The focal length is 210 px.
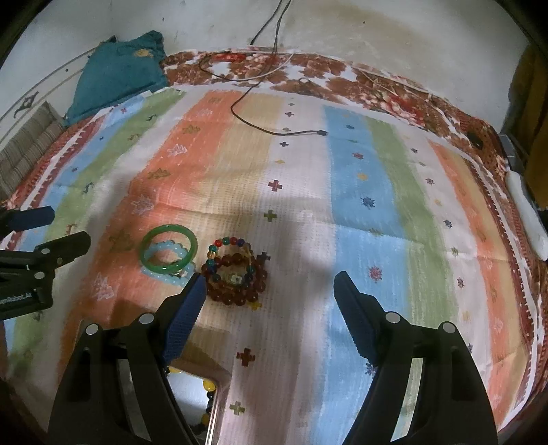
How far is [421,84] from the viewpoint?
1.934 feet

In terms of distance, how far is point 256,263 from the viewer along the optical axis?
0.777 feet

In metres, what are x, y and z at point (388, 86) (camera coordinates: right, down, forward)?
(0.431, -0.515, 0.574)

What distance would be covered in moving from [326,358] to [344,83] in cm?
75.2

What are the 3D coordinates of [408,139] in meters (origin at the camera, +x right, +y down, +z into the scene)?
(0.367, -0.231, 0.454)

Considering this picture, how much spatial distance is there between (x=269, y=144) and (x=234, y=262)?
227 mm

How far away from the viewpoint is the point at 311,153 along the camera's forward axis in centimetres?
35.4

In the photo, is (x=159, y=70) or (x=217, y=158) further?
(x=159, y=70)

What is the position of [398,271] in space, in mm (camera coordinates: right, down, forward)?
(165, 63, 239)

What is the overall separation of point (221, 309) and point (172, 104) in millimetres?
511

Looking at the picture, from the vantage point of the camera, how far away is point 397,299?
0.219m

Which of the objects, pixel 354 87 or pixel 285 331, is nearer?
pixel 285 331

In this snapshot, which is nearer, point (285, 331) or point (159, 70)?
point (285, 331)

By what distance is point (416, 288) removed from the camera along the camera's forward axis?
0.746 ft

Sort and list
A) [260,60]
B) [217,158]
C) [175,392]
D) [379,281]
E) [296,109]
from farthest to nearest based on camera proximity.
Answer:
[260,60] > [296,109] > [217,158] > [379,281] > [175,392]

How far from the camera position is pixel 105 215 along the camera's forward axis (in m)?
0.246

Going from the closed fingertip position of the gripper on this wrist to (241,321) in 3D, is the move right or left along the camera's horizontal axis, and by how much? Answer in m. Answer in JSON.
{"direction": "left", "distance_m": 0.034}

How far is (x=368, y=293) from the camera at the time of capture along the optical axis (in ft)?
0.728

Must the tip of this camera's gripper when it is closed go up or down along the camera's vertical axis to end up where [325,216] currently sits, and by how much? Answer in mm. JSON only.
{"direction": "up", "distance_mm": 46}

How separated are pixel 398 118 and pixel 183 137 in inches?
24.35

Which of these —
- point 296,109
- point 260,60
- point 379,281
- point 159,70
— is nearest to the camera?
point 379,281

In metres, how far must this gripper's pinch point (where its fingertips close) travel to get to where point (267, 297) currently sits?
0.097

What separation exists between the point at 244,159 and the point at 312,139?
0.144 metres

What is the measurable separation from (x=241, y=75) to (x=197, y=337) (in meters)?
0.703

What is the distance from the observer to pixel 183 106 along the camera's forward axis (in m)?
0.430

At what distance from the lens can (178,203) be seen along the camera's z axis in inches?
10.81

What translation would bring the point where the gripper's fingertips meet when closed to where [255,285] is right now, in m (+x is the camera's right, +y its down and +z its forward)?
(-0.020, 0.030, 0.093)
